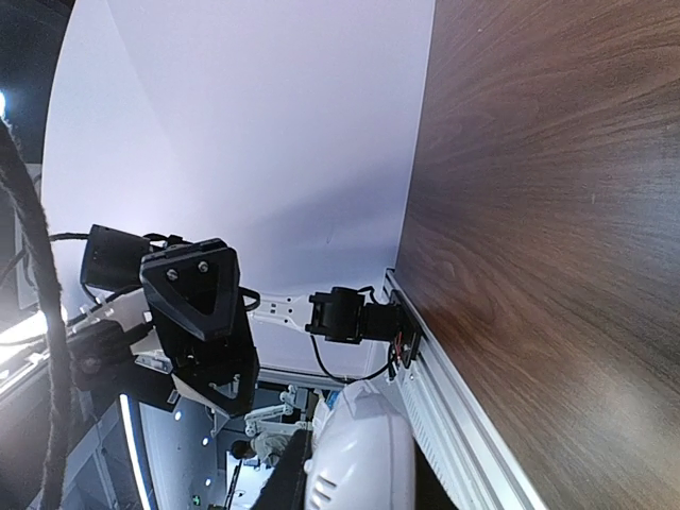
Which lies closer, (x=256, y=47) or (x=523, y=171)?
(x=523, y=171)

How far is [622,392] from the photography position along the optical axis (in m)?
0.141

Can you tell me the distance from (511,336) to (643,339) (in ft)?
0.449

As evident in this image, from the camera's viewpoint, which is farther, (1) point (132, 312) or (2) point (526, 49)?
(2) point (526, 49)

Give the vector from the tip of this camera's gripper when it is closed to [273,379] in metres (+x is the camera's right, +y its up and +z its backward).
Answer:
(-0.175, -0.252, -0.735)

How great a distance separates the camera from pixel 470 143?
41.1cm

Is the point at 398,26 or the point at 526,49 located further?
the point at 398,26

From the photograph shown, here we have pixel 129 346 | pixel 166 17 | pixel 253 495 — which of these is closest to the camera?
pixel 129 346

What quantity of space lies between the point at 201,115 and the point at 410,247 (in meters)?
0.528

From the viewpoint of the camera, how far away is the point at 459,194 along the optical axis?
17.01 inches

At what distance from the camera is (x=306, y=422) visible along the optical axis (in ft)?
4.449

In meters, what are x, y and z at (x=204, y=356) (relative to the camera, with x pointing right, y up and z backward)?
(-0.102, -0.074, -0.240)

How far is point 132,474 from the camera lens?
3273 mm

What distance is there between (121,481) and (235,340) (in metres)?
4.700

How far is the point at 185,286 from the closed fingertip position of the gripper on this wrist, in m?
0.159

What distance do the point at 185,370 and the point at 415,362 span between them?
1.147 feet

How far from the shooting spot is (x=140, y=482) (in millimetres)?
3288

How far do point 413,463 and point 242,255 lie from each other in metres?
0.756

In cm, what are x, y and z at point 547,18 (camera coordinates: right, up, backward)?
(17.7, 20.6, -23.5)

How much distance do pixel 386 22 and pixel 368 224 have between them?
0.457m

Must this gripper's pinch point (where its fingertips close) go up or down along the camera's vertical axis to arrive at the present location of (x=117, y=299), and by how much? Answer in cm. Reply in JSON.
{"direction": "up", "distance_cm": 2.1}

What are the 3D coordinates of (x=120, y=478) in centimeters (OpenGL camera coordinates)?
(-267.3, -268.1, -312.0)

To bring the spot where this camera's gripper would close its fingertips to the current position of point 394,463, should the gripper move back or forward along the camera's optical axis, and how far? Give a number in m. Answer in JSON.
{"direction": "back", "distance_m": 0.039}

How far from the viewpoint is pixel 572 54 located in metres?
0.206

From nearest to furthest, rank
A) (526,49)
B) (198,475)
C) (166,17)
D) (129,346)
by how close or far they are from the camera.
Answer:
(129,346)
(526,49)
(166,17)
(198,475)

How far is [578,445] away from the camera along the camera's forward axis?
161 mm

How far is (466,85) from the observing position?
0.432 m
